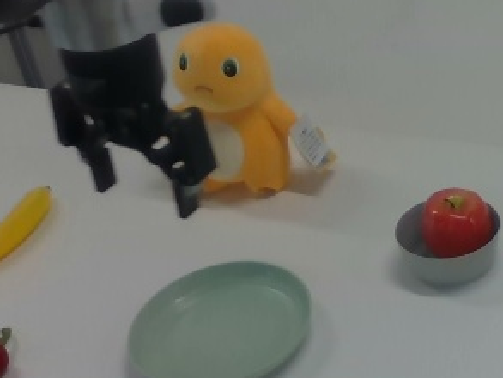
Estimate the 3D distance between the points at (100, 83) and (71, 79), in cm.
2.8
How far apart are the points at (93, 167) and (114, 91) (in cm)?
12.4
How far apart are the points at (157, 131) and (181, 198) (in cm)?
6.4
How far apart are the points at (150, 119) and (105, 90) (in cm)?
4.5
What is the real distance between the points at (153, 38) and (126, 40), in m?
0.037
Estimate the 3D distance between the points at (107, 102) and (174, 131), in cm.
5.5
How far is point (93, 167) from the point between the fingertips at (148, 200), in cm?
5.4
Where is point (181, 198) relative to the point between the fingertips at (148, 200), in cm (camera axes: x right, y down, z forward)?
3.6, -0.2, -4.1
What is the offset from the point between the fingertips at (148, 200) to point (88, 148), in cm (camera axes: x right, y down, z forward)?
-4.7, -4.4, -1.9
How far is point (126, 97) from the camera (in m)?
0.804
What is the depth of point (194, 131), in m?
0.825
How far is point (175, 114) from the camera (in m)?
0.823
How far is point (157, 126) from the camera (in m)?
0.828
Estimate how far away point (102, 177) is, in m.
0.911
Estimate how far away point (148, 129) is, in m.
0.832
